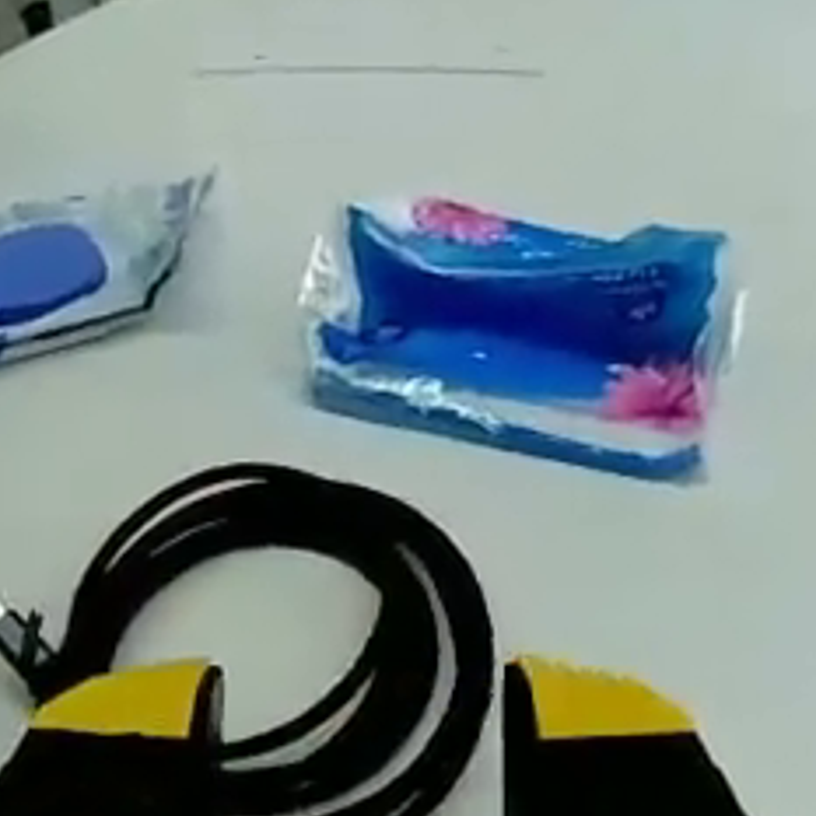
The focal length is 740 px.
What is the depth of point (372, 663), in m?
0.15
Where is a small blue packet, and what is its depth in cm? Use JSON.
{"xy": [474, 323], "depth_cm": 24.2}
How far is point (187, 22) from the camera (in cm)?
75.6
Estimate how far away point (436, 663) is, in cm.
15.8
